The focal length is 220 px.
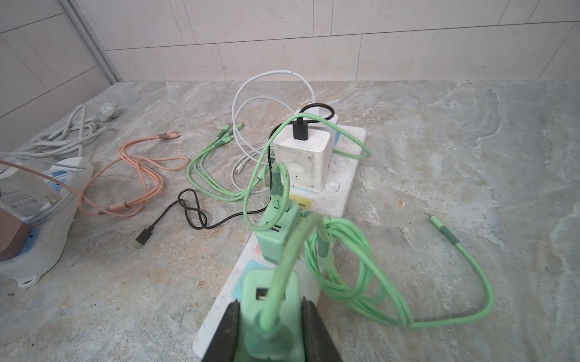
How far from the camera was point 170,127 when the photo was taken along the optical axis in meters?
0.431

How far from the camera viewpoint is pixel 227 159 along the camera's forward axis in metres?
0.348

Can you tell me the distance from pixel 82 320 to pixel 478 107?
1.961ft

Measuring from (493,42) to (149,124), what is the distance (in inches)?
26.27

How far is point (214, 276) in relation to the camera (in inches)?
8.66

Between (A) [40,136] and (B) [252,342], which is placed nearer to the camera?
(B) [252,342]

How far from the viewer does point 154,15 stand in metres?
0.528

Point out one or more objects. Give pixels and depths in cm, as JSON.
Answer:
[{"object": "plug", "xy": [268, 304], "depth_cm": 7.8}]

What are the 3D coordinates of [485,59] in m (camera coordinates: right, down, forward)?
(0.356, -0.209, 0.442)

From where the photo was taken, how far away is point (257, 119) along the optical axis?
16.47 inches

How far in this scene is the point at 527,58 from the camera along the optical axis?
428mm

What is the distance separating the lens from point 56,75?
545 mm

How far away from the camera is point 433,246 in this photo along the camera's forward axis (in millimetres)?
229

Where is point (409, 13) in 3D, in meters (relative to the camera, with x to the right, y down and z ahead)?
(0.212, -0.281, 0.425)

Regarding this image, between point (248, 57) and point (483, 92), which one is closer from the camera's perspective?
point (483, 92)

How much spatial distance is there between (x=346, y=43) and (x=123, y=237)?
0.520 meters

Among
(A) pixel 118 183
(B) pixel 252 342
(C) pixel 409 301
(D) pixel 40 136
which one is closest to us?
(B) pixel 252 342

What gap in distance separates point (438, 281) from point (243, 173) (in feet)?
0.842
